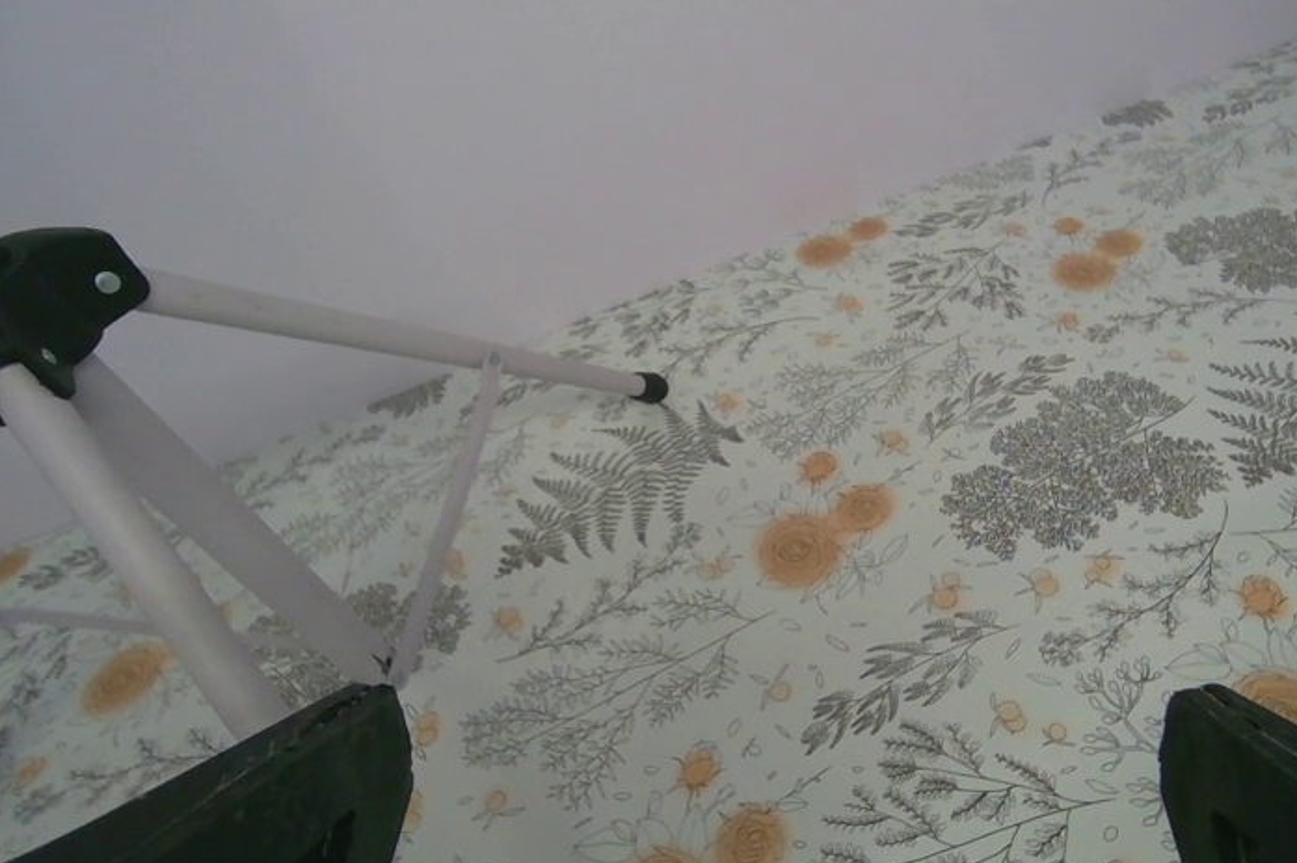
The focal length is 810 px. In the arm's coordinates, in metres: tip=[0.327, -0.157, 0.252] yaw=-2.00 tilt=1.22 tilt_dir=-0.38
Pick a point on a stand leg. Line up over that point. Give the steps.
Stand leg: at (47, 426)
Spot straight below the gripper: below the picture
Offset right in the picture ≈ -0.182 m
Offset up in the picture ≈ 0.094 m
Picture right, in the arm's axes = (cos(yaw), sin(yaw)) = (cos(-2.00), sin(-2.00)) = (-0.416, -0.909)
Picture up, in the arm's axes = (-sin(yaw), cos(yaw)) = (0.909, -0.416)
Move = offset right * picture right + offset up * picture up = -0.182 * (-0.416, -0.909) + 0.094 * (0.909, -0.416) = (0.161, 0.126) m
New position = tip + move = (0.327, -0.157) + (0.161, 0.126) = (0.488, -0.031) m
Length of the move = sqrt(0.161^2 + 0.126^2) = 0.204 m
Lined up already (within 0.02 m)? 0.204 >= 0.02, so no
